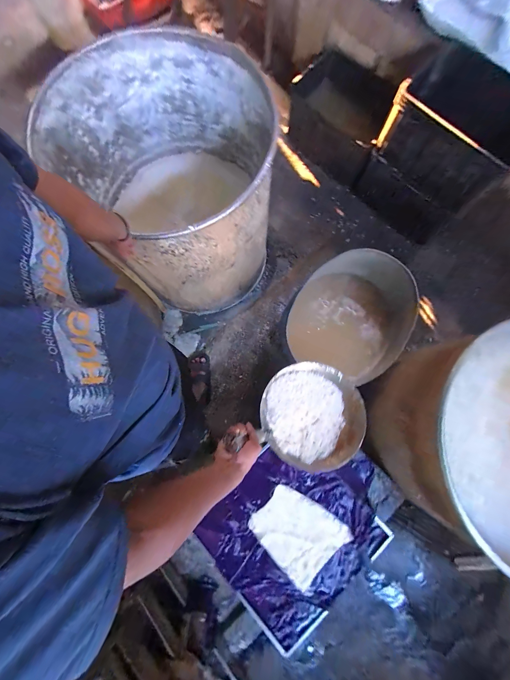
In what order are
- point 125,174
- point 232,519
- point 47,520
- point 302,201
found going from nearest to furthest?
point 47,520 < point 232,519 < point 125,174 < point 302,201

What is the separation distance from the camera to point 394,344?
1.22 m

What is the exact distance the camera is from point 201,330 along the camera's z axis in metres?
1.57

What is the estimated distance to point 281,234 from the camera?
5.973ft

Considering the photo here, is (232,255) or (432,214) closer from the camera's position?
(232,255)

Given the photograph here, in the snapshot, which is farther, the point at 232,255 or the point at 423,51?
the point at 423,51

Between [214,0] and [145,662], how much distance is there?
3375 mm

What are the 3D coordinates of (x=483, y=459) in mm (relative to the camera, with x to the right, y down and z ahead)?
(674, 353, 741)

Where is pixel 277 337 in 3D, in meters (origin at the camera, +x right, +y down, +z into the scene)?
(0.136, -0.011, 1.546)

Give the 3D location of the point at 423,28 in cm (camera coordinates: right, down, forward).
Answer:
(86.0, -159.0, 131.6)

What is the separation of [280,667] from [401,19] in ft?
11.17

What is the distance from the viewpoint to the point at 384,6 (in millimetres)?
1379

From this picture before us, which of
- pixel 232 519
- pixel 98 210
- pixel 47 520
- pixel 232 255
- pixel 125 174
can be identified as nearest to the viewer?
pixel 47 520

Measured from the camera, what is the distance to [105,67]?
924 millimetres

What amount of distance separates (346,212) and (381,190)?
9.31 inches

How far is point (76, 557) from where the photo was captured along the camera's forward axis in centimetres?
19.5

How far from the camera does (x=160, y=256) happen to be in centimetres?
90.4

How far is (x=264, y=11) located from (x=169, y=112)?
1.17 metres

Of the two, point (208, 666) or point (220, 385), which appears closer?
point (208, 666)

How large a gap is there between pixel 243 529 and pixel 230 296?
3.393 feet

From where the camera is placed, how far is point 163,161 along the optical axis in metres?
1.34

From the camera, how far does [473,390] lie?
0.78 metres

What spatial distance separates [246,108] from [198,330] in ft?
3.51
